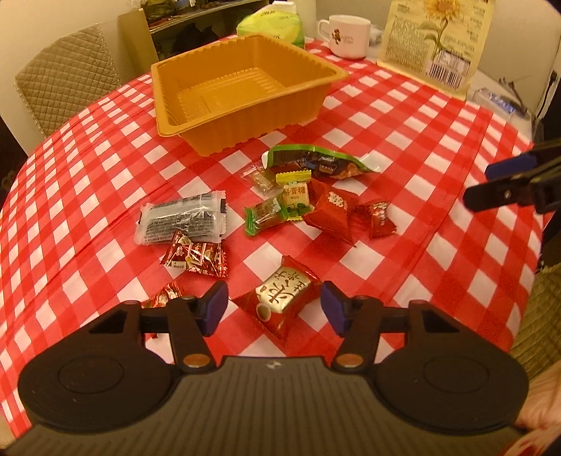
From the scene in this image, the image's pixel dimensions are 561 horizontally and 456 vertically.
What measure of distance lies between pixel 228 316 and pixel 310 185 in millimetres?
135

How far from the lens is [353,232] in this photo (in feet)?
0.730

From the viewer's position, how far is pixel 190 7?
80.5 cm

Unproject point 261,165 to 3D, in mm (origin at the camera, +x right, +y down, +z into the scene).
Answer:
(-13, -60, 274)

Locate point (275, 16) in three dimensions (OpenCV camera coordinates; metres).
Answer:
(0.003, -0.410, 0.405)

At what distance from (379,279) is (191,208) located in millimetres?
171

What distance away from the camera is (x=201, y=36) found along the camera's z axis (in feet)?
3.494

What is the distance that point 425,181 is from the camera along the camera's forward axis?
24.6cm

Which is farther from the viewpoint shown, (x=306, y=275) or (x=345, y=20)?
(x=345, y=20)

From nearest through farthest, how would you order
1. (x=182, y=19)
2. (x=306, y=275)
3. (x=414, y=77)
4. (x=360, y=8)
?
(x=306, y=275), (x=414, y=77), (x=182, y=19), (x=360, y=8)

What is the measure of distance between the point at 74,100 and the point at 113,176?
91.5 cm

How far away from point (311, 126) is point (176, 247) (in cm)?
21.7

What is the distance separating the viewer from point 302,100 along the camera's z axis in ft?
0.900

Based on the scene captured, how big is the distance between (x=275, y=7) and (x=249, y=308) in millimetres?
547

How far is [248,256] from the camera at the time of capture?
219mm

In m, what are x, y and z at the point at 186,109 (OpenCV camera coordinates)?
(-0.135, -0.173, 0.365)

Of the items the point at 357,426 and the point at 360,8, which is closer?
the point at 357,426

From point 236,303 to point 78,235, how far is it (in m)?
0.220

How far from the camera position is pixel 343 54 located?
432mm

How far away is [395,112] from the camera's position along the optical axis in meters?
0.321

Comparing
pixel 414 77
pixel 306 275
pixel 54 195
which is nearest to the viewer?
pixel 306 275

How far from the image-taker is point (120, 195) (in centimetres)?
27.5

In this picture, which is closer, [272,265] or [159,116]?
[272,265]
